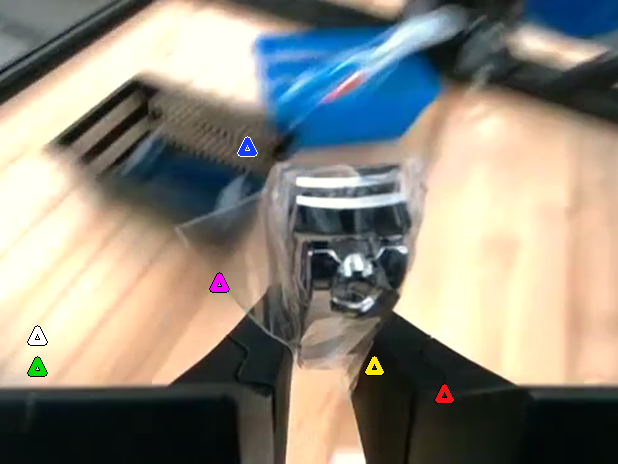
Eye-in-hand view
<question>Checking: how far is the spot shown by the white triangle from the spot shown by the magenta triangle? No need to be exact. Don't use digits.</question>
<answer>one hundred twenty millimetres</answer>
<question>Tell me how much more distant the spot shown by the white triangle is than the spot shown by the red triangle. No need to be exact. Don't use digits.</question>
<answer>one hundred ninety-four millimetres</answer>
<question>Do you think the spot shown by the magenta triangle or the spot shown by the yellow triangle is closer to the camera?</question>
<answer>the spot shown by the yellow triangle</answer>
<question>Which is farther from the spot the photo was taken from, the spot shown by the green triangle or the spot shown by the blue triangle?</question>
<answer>the spot shown by the blue triangle</answer>
